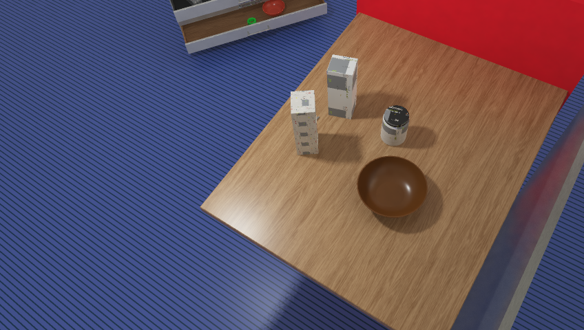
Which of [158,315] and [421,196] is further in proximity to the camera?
[158,315]

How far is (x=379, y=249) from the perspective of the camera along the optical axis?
125.5cm

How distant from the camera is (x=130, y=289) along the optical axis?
2.079 metres

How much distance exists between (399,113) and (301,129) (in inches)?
11.22

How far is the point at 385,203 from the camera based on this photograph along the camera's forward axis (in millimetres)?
1317

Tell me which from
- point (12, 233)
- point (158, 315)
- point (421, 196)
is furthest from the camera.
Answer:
point (12, 233)

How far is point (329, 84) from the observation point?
1.361m

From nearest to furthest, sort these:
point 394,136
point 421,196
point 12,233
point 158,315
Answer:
1. point 421,196
2. point 394,136
3. point 158,315
4. point 12,233

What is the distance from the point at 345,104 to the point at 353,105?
0.046 m

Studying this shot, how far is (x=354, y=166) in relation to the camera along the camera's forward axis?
4.568 ft

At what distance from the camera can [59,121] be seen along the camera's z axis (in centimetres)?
261.0

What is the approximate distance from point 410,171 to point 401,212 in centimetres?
12.4

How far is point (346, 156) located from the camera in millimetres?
1412

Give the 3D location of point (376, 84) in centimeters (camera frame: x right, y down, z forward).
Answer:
(27.8, -26.4, 153.9)

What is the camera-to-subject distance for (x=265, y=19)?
2.743m

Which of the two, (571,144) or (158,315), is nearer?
(571,144)

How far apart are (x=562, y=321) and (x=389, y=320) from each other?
1.106 metres

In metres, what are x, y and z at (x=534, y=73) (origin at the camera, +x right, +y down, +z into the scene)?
(0.768, -0.291, 1.479)

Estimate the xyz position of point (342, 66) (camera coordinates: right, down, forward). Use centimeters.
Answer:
(14.3, -27.9, 131.7)

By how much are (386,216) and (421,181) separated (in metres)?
0.154

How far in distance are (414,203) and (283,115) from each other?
503 millimetres

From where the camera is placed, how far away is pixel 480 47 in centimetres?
152.3

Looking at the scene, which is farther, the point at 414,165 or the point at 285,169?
the point at 285,169
